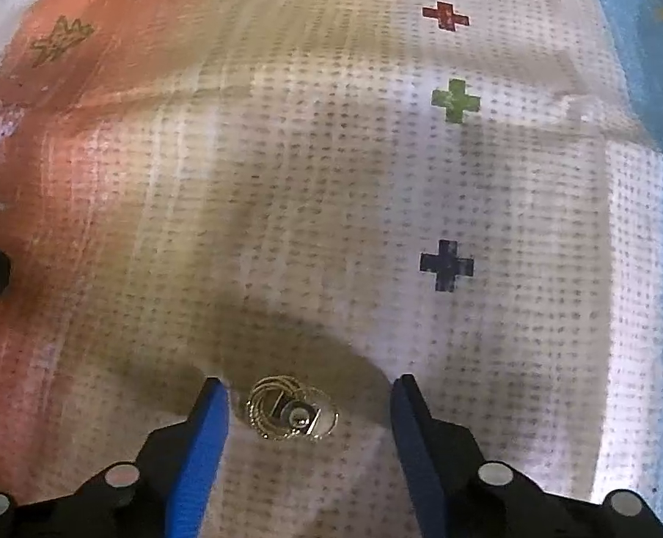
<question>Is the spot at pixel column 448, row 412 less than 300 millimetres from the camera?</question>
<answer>yes</answer>
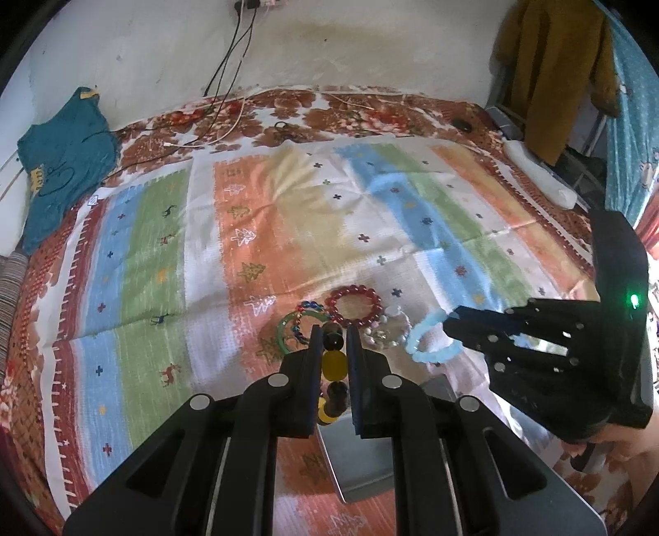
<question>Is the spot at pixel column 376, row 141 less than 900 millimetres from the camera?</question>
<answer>yes</answer>
